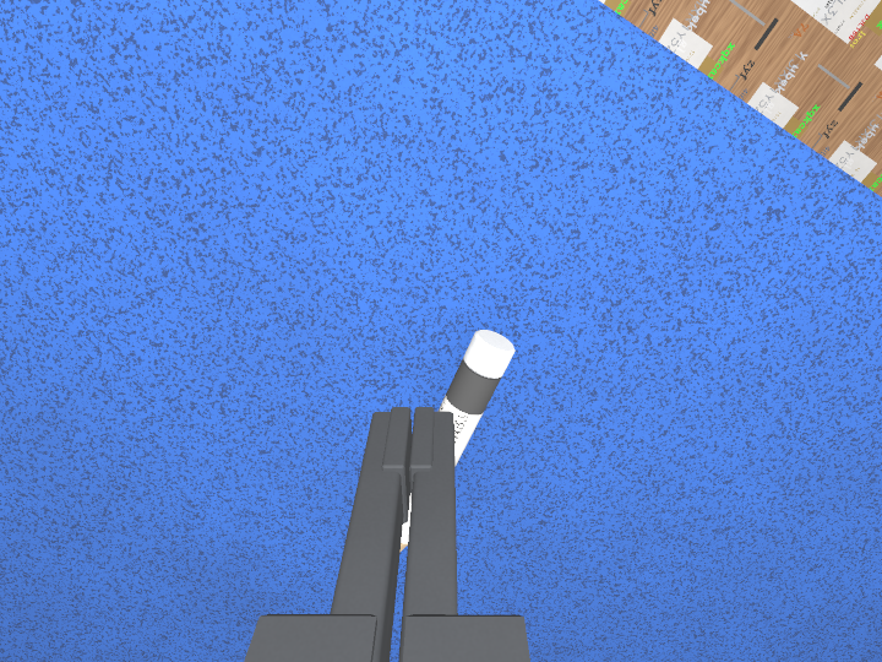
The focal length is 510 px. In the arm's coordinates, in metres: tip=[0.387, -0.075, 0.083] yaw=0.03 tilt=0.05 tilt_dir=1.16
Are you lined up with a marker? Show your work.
Marker: pixel (472, 391)
Going straight down, the gripper lands at: (420, 337)
Gap right in the image ≈ 0.020 m
Gap up in the image ≈ -0.015 m
Image right, in the arm's axes = (cos(yaw), sin(yaw)) = (cos(0.03), sin(0.03)) = (1.000, 0.030)
Image up, in the arm's axes = (-sin(yaw), cos(yaw)) = (-0.030, 1.000)
Move = gap right · image right + gap up · image up = 0.020 · (1.000, 0.030) + (-0.015) · (-0.030, 1.000) = (0.020, -0.014) m
New position = tip + move = (0.387, -0.075) + (0.020, -0.014) = (0.407, -0.089) m
Length of the move = √(0.020² + (-0.014)²) = 0.024 m
Lined up (within 0.02 m)? 0.024 ≥ 0.02, so no
